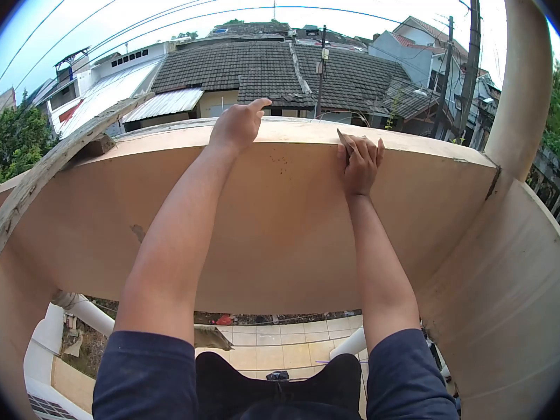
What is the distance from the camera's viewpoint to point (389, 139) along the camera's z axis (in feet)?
1.571

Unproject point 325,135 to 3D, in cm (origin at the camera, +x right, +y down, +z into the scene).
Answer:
(10.1, -16.4, 44.9)

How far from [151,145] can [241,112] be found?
0.769 ft

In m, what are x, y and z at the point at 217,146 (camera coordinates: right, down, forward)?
(-0.099, -0.101, 0.320)

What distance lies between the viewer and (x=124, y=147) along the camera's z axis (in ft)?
1.389

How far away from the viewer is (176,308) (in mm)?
183

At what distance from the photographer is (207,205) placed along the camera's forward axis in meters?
0.260

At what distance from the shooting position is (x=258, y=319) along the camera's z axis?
348.0cm

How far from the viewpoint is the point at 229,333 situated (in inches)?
123.46

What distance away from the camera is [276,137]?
427mm

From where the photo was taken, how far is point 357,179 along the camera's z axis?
1.378 feet

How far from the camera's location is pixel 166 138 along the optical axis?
17.32 inches

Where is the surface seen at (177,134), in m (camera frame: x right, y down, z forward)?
(-0.251, -0.185, 0.458)
